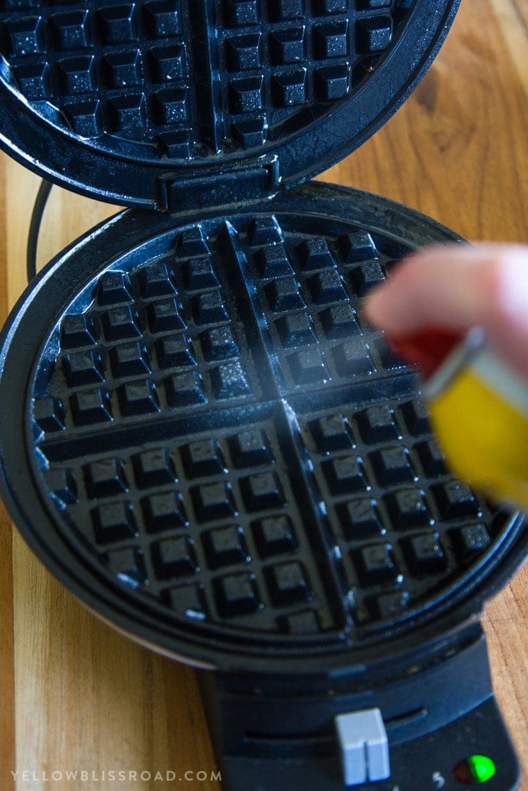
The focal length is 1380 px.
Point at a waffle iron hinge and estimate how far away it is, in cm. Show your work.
Pixel: (220, 186)
Edge pixels: (158, 198), (278, 175)
Size in pixels = sqrt((278 - 158)**2 + (198 - 175)**2) = 122 px
Real size ~ 5.2 cm
Depth = focal length * real size / size in pixels = 1380 * 5.2 / 122 = 58.8 cm
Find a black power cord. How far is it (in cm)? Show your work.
Pixel: (36, 227)
Edge pixels: (28, 282), (44, 180)
Size in pixels = sqrt((44 - 28)**2 + (282 - 180)**2) = 103 px
Real size ~ 4.7 cm
Depth = focal length * real size / size in pixels = 1380 * 4.7 / 103 = 63.0 cm
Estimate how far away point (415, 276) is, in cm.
43.3
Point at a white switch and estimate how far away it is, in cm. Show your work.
Pixel: (363, 746)
Edge pixels: (358, 711), (367, 780)
Size in pixels = sqrt((367 - 358)**2 + (780 - 711)**2) = 70 px
Real size ~ 2.4 cm
Depth = focal length * real size / size in pixels = 1380 * 2.4 / 70 = 47.3 cm
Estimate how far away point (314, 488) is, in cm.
52.5
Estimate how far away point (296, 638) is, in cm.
48.9
